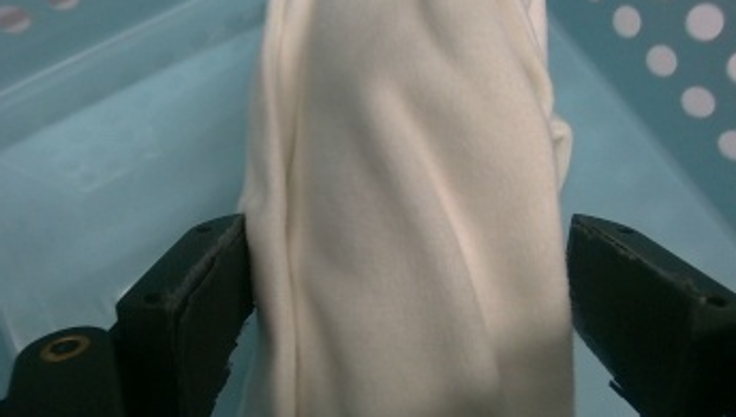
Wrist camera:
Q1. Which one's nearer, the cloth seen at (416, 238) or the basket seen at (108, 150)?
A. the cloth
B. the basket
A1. A

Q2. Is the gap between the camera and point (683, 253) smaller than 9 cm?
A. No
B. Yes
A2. A

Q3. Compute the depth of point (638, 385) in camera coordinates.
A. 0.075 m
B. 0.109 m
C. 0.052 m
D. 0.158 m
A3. A

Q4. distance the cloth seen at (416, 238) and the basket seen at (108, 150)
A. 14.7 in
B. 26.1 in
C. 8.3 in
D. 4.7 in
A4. D

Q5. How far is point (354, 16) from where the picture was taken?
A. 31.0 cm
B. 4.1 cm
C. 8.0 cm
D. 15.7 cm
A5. C

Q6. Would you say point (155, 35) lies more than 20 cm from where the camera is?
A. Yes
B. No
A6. B

